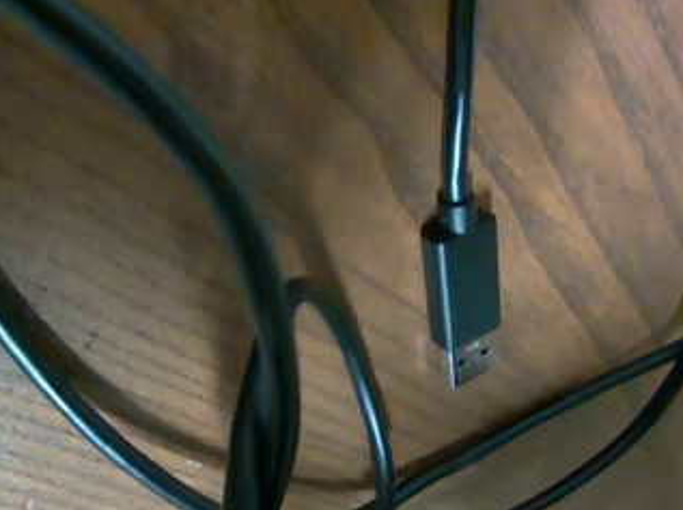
(1) width of the small plug @ <455, 233>?
Solution: 16 millimetres
(2) How far does the camera sit from the small plug @ <455, 233>?
(A) 44 millimetres
(B) 136 millimetres
(C) 94 millimetres
(D) 64 millimetres
Solution: B
